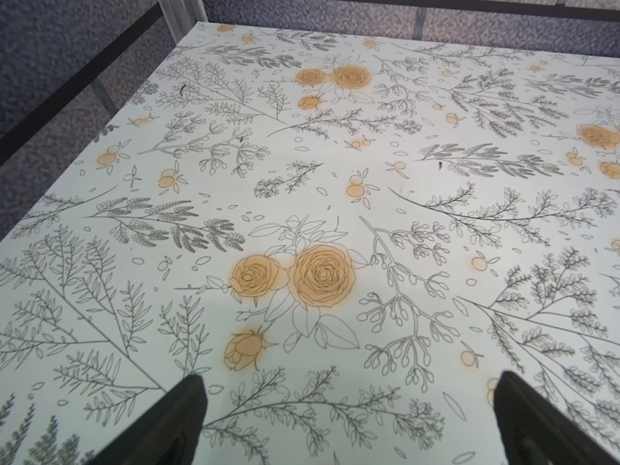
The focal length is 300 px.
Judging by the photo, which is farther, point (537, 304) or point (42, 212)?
point (42, 212)

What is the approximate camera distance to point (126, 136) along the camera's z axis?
0.862 ft

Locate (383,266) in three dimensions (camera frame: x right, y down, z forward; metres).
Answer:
(0.046, 0.019, 0.181)

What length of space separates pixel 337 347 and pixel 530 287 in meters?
0.118

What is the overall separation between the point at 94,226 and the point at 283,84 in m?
0.189

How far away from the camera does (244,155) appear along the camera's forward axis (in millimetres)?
240

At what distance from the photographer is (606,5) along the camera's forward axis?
0.279 m

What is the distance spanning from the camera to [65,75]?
28.5cm

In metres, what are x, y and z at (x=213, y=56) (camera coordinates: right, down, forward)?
(-0.099, -0.173, 0.321)

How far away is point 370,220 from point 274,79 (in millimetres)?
179

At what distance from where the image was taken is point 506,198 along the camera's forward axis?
0.198m

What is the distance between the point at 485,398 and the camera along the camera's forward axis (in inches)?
5.50

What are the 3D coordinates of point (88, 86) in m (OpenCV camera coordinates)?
(-0.209, -0.132, 0.308)

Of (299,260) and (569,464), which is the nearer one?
(569,464)

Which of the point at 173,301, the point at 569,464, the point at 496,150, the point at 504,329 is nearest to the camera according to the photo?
the point at 569,464

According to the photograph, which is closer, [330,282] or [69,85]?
[330,282]

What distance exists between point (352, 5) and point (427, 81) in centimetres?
15.2

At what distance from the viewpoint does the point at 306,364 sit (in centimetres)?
15.7

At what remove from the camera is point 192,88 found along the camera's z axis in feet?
0.963

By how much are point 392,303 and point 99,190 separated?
0.712ft

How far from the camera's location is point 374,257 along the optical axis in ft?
0.605

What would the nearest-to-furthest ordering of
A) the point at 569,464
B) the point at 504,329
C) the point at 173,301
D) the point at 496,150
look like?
the point at 569,464, the point at 504,329, the point at 173,301, the point at 496,150

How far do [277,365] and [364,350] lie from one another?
45 millimetres
